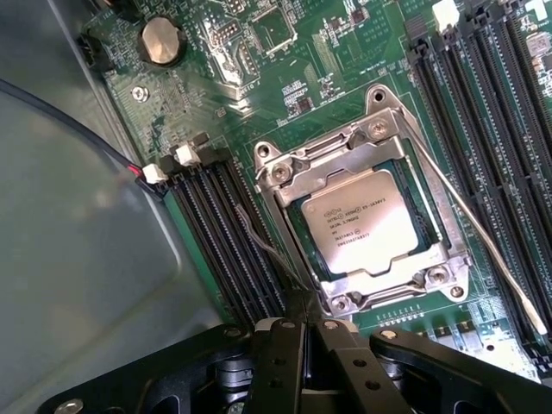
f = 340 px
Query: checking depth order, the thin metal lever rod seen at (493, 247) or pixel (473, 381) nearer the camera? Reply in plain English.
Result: Should be pixel (473, 381).
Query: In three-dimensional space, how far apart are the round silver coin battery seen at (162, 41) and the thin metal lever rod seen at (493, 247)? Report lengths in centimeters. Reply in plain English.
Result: Roughly 17.5 cm in a straight line.
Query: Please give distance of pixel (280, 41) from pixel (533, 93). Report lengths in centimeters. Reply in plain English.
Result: I'd say 10.2 cm.
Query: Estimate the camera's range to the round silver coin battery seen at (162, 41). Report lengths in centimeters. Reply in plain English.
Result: The round silver coin battery seen at (162, 41) sits about 15.8 cm away.
